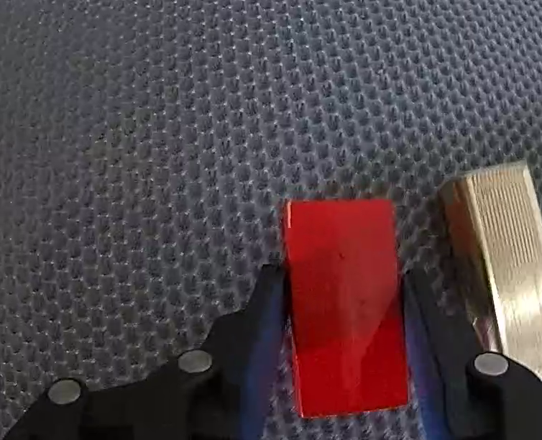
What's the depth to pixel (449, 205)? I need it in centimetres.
13.0
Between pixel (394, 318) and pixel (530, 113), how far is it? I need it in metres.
0.099
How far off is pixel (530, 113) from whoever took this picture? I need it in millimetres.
143
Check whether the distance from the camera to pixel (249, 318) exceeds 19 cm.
No
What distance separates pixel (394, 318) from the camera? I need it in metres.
0.108
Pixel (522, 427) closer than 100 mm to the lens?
Yes
